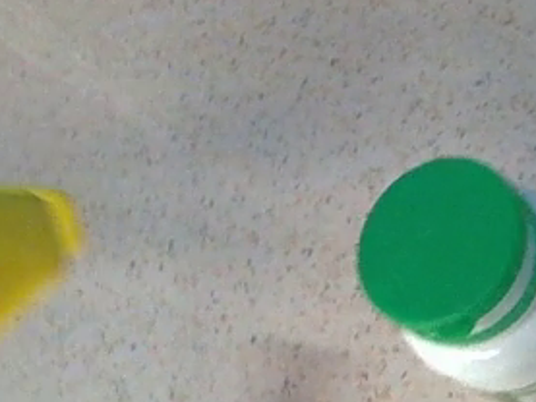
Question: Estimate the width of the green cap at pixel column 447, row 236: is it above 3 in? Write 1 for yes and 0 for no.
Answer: 0

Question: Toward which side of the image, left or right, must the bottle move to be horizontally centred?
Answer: Left.

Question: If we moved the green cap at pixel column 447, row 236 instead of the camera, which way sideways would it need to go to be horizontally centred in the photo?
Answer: Left.

